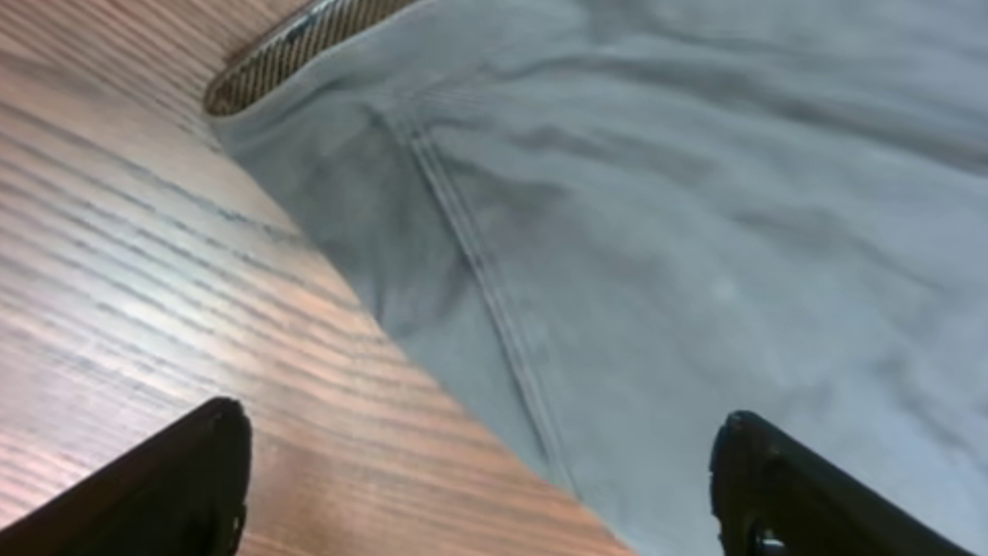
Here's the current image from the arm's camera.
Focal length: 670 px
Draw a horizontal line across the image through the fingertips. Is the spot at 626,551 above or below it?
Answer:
Below
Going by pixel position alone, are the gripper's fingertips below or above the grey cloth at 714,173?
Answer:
Below
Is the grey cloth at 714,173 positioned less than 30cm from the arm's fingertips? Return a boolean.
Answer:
True
